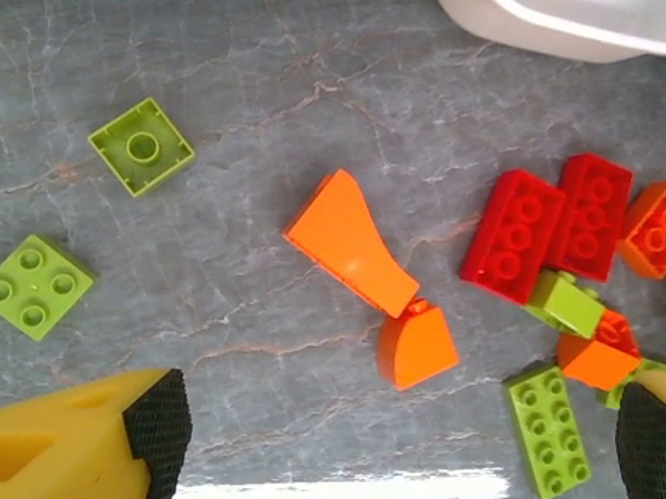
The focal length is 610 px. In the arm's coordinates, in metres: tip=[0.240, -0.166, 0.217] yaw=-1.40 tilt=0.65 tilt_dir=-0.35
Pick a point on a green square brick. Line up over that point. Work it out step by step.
Green square brick: at (36, 285)
Where the gripper would land: (255, 291)
Gap right in the image: about -0.090 m
Gap up in the image: about 0.008 m
Image right, in the arm's axes = (cos(yaw), sin(yaw)) = (cos(-1.40), sin(-1.40)) = (0.170, -0.985)
Image up, in the arm's axes = (-sin(yaw), cos(yaw)) = (0.985, 0.170)
Move = gap right * image right + gap up * image up = -0.090 * (0.170, -0.985) + 0.008 * (0.985, 0.170) = (-0.007, 0.090) m
Target = tip + move = (0.240, -0.166) + (-0.007, 0.090) = (0.233, -0.076) m
Distance to move = sqrt((-0.007)^2 + 0.090^2) = 0.090 m
Lined up already (within 0.02 m)? 0.090 >= 0.02, so no
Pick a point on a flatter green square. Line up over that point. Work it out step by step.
Flatter green square: at (141, 142)
Where the gripper would land: (255, 291)
Gap right in the image: about -0.051 m
Gap up in the image: about 0.068 m
Image right, in the arm's axes = (cos(yaw), sin(yaw)) = (cos(-1.40), sin(-1.40)) = (0.170, -0.985)
Image up, in the arm's axes = (-sin(yaw), cos(yaw)) = (0.985, 0.170)
Move = gap right * image right + gap up * image up = -0.051 * (0.170, -0.985) + 0.068 * (0.985, 0.170) = (0.058, 0.062) m
Target = tip + move = (0.240, -0.166) + (0.058, 0.062) = (0.298, -0.104) m
Distance to move = sqrt(0.058^2 + 0.062^2) = 0.085 m
Lined up already (within 0.02 m)? 0.085 >= 0.02, so no
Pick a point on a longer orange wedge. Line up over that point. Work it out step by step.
Longer orange wedge: at (351, 263)
Where the gripper would land: (255, 291)
Gap right in the image: about 0.039 m
Gap up in the image: about 0.014 m
Image right, in the arm's axes = (cos(yaw), sin(yaw)) = (cos(-1.40), sin(-1.40)) = (0.170, -0.985)
Image up, in the arm's axes = (-sin(yaw), cos(yaw)) = (0.985, 0.170)
Move = gap right * image right + gap up * image up = 0.039 * (0.170, -0.985) + 0.014 * (0.985, 0.170) = (0.020, -0.036) m
Target = tip + move = (0.240, -0.166) + (0.020, -0.036) = (0.260, -0.202) m
Distance to move = sqrt(0.020^2 + (-0.036)^2) = 0.041 m
Lined up already (within 0.02 m)? 0.041 >= 0.02, so no
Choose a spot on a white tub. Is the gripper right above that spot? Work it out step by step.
White tub: at (589, 34)
Where the gripper would land: (255, 291)
Gap right in the image: about 0.144 m
Gap up in the image: about 0.117 m
Image right, in the arm's axes = (cos(yaw), sin(yaw)) = (cos(-1.40), sin(-1.40)) = (0.170, -0.985)
Image up, in the arm's axes = (-sin(yaw), cos(yaw)) = (0.985, 0.170)
Move = gap right * image right + gap up * image up = 0.144 * (0.170, -0.985) + 0.117 * (0.985, 0.170) = (0.140, -0.122) m
Target = tip + move = (0.240, -0.166) + (0.140, -0.122) = (0.380, -0.288) m
Distance to move = sqrt(0.140^2 + (-0.122)^2) = 0.186 m
Lined up (within 0.02 m)? 0.186 >= 0.02, so no
